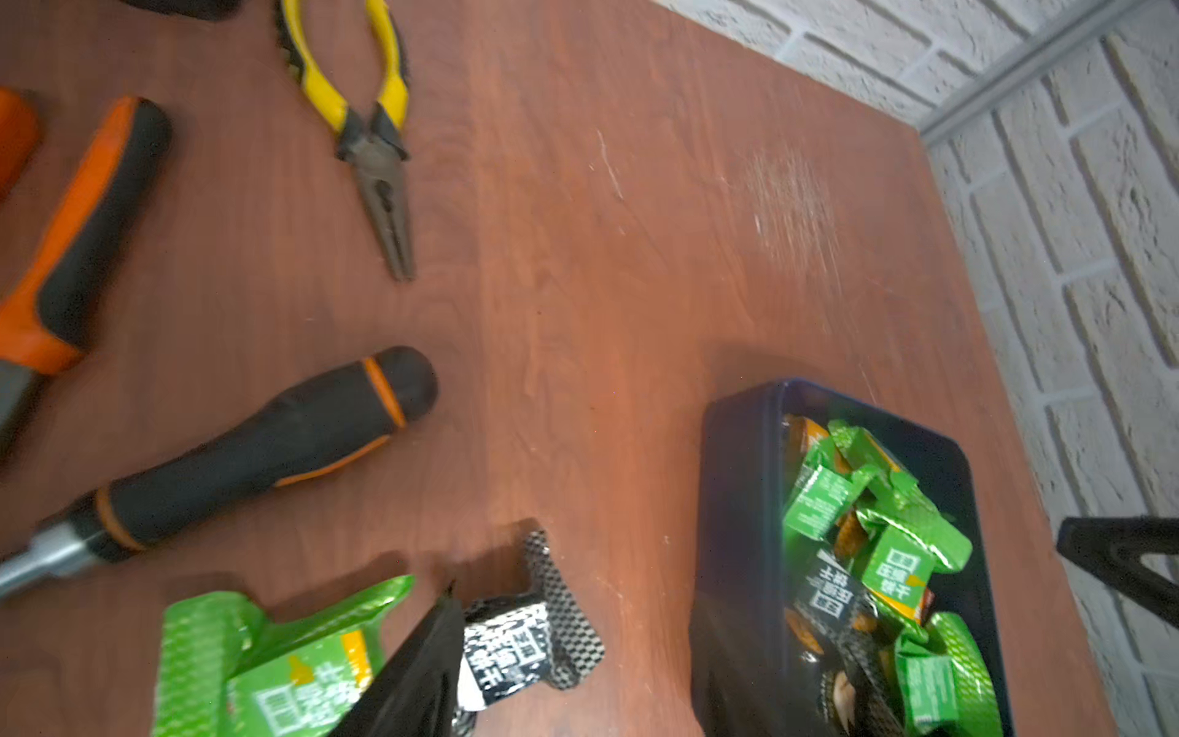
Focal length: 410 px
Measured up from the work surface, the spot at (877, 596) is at 39 mm.
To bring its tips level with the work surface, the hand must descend 117 mm.
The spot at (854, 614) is 34 mm above the work surface.
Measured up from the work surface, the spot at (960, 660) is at 49 mm.
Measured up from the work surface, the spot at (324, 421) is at 33 mm.
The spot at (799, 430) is 28 mm above the work surface.
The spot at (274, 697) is 19 mm above the work surface.
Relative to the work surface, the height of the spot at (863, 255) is 0 mm.
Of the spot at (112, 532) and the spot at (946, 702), the spot at (112, 532) is lower.
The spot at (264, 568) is 0 mm above the work surface.
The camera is 213 mm above the work surface.
